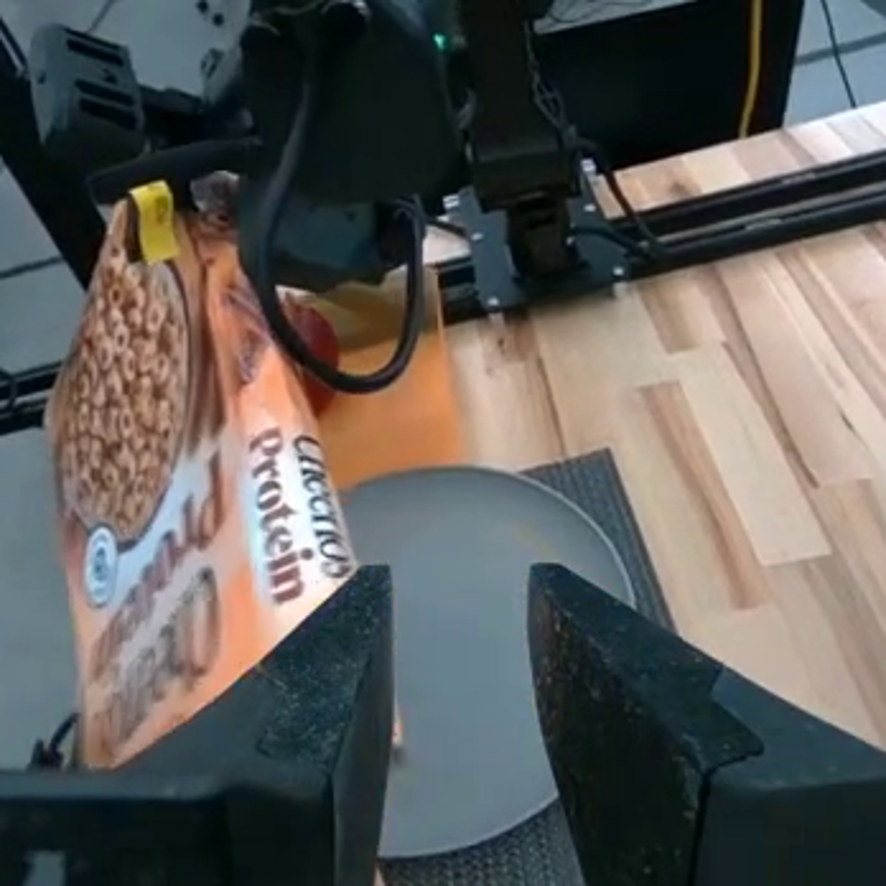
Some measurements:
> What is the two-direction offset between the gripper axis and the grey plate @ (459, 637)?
3.2 centimetres to the right, then 23.3 centimetres down
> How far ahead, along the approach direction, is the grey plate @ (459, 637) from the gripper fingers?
Approximately 34.5 centimetres
